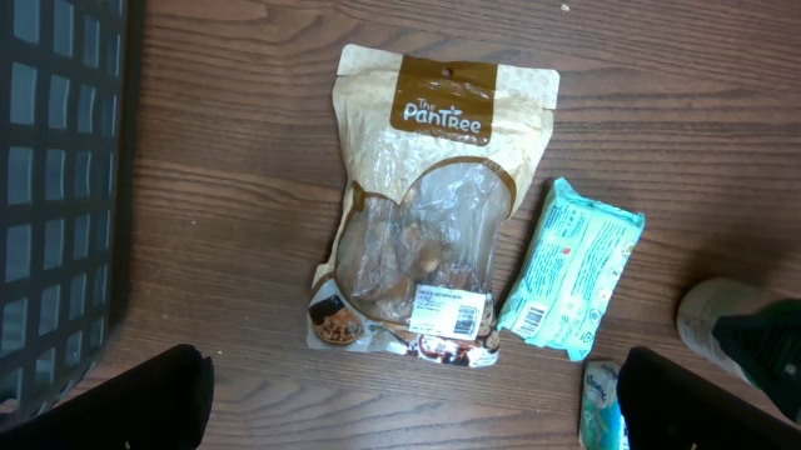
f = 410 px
Tell me if the teal packet seen at [588, 231] is wider than 10cm.

No.

How long is it, the teal packet seen at [588, 231]? Give it in cm.

11.7cm.

What's the depth to the teal packet seen at [588, 231]? Give it in cm.

29.2cm.

Let me know the depth of the beige Pantree snack pouch. Give it in cm.

28.0cm.

